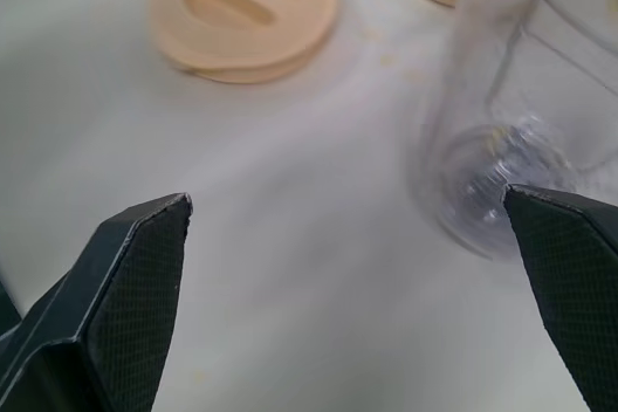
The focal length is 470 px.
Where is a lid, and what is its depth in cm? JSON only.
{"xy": [244, 7], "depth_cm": 31.1}
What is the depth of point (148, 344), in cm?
7.3
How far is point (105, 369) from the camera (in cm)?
6.0
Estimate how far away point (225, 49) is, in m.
0.290
